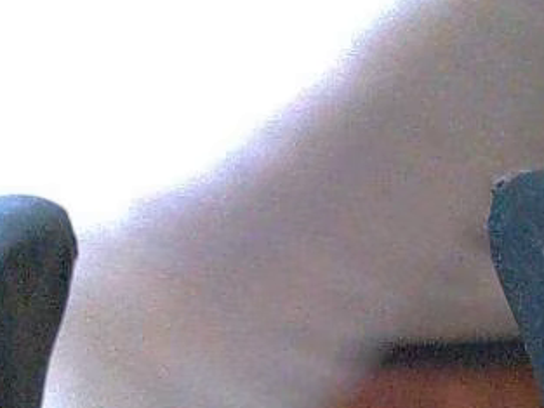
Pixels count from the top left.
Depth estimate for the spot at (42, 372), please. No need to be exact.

Approximately 3 inches

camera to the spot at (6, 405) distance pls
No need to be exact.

Approximately 3 inches

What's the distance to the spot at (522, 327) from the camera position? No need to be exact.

Approximately 4 inches

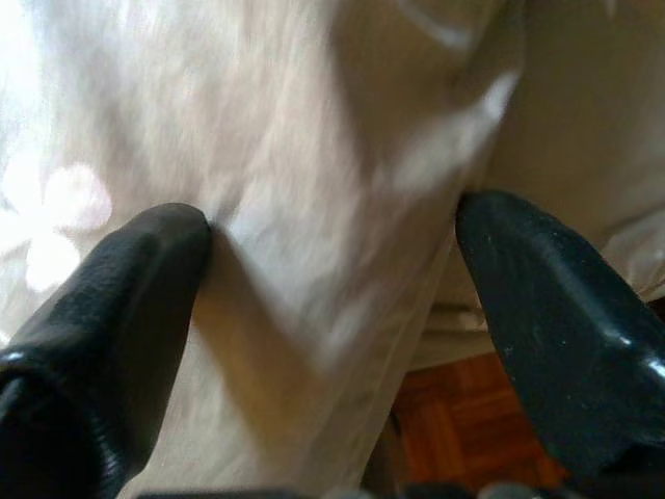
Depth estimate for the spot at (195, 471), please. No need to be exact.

Approximately 5 inches

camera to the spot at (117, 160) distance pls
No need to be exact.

Approximately 4 inches

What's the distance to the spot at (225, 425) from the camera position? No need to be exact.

Approximately 4 inches

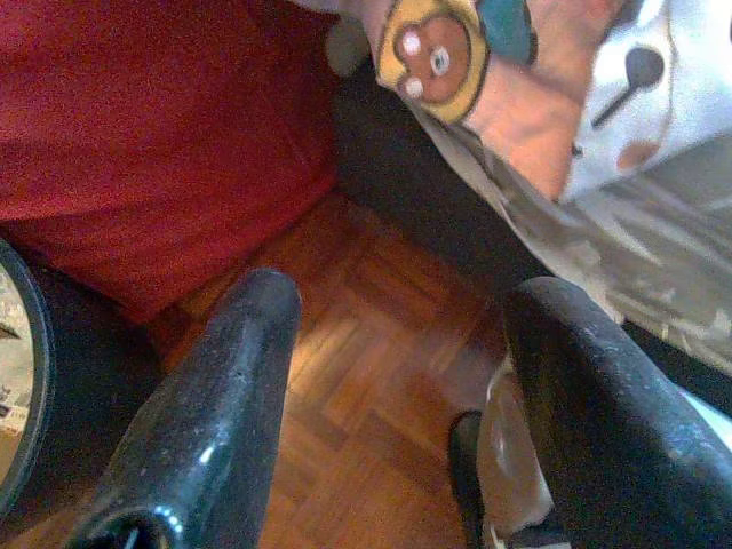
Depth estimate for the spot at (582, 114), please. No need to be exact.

Approximately 7 inches

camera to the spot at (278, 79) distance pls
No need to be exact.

Approximately 17 inches

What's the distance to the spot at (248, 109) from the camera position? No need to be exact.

Approximately 17 inches

